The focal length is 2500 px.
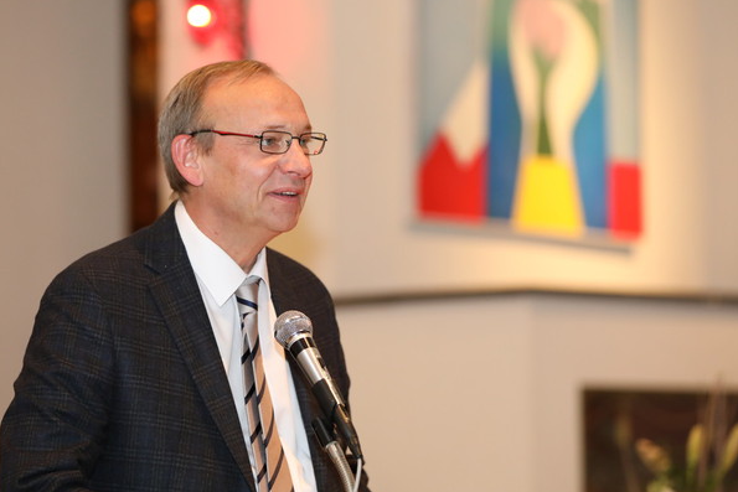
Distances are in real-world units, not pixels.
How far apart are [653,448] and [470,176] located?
6.63ft

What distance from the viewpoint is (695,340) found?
35.7ft

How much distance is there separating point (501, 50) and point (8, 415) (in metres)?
7.94

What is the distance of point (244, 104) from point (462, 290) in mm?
5286

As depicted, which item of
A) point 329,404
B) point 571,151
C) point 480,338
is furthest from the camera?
point 571,151

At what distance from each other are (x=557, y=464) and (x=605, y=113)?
3.07m

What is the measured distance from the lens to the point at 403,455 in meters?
10.2

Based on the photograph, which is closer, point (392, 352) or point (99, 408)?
point (99, 408)

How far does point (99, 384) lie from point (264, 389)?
459 millimetres

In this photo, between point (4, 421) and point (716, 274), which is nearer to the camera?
point (4, 421)

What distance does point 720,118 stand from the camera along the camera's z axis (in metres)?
13.4

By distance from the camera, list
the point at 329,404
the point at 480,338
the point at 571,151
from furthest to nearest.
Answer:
the point at 571,151
the point at 480,338
the point at 329,404

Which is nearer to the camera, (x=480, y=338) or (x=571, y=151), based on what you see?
(x=480, y=338)

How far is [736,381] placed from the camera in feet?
36.3

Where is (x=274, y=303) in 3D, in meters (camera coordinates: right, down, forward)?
(-0.19, 0.12, 5.11)

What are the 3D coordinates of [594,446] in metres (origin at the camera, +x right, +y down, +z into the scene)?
(0.92, 0.82, 10.22)

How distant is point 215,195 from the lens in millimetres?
4930

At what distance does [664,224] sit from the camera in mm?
12965

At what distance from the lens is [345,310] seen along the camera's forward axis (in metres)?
10.6

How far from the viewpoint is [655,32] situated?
13168 mm

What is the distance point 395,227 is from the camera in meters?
11.5

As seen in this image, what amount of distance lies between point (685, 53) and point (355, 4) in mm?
2496

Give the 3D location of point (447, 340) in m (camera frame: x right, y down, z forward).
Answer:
(0.32, 0.38, 10.19)
